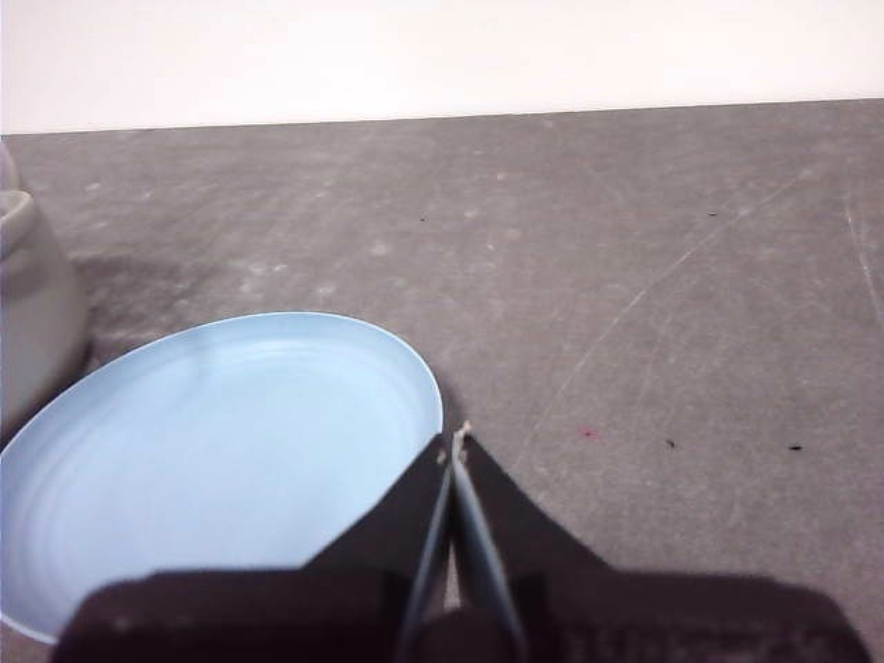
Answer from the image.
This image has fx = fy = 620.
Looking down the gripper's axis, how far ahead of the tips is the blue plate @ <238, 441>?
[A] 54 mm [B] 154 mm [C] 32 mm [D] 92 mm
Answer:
B
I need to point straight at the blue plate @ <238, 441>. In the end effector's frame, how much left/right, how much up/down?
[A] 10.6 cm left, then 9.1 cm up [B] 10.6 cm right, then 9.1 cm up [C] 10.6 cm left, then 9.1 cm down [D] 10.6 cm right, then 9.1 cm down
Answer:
C
